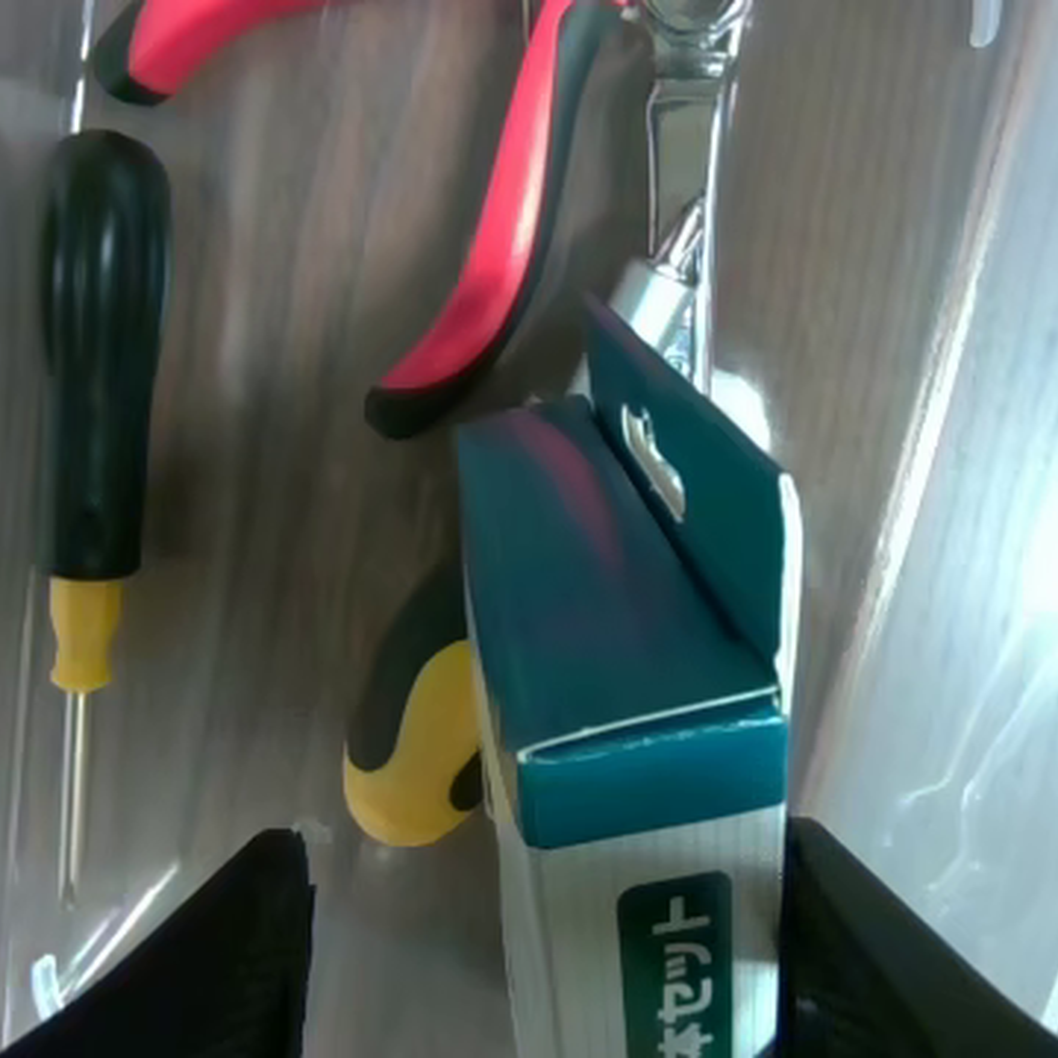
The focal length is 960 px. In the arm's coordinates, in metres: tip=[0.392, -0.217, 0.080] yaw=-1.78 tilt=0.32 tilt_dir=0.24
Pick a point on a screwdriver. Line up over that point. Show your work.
Screwdriver: at (104, 221)
Going straight down, the gripper lands at: (550, 866)
Offset right in the image ≈ -0.086 m
Offset up in the image ≈ 0.072 m
Image right, in the arm's axes = (cos(yaw), sin(yaw)) = (cos(-1.78), sin(-1.78)) = (-0.208, -0.978)
Image up, in the arm's axes = (-sin(yaw), cos(yaw)) = (0.978, -0.208)
Move = offset right × image right + offset up × image up = -0.086 × (-0.208, -0.978) + 0.072 × (0.978, -0.208) = (0.088, 0.069) m
New position = tip + move = (0.392, -0.217) + (0.088, 0.069) = (0.480, -0.148) m
Length of the move = √(0.088² + 0.069²) = 0.112 m
Lined up to begin with (within 0.02 m)? 0.112 ≥ 0.02, so no
